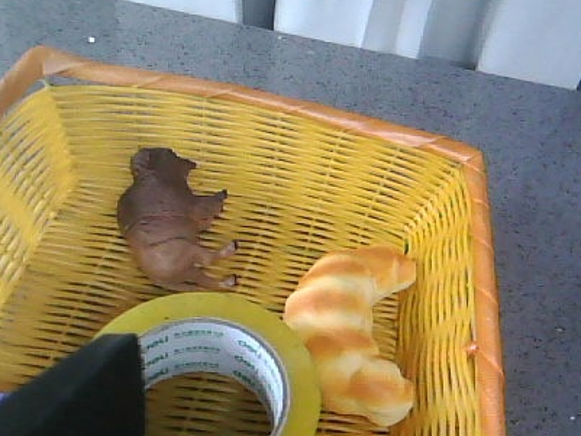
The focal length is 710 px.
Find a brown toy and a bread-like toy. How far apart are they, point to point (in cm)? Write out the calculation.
Brown toy: pixel (162, 218), depth ~ 40.6 cm
Bread-like toy: pixel (329, 309), depth ~ 37.9 cm
Gap across the image ~ 10.8 cm
Depth gap = 40.6 - 37.9 = 2.7 cm
Distance = sqrt(gap across the image**2 + depth gap**2) = sqrt(10.8**2 + 2.7**2) = 11.1 cm
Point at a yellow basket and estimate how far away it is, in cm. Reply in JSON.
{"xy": [34, 270], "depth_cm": 39.4}
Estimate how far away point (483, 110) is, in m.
0.609
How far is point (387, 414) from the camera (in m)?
0.366
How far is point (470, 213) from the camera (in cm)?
43.5
